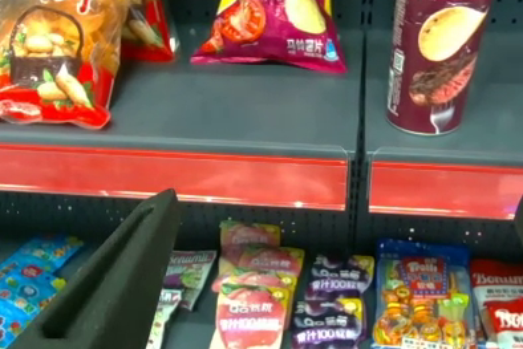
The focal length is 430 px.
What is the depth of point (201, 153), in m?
0.342
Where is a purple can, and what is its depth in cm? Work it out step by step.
Location: (437, 53)
Edges: (393, 51), (475, 59)
Apparent size = √((475 - 393)² + (59 - 51)²) = 82 px
Physical size ≈ 6.1 cm
Depth = focal length · physical size / apparent size = 430 · 6.1 / 82 = 32.0 cm
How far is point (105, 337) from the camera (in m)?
0.081
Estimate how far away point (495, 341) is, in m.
0.653
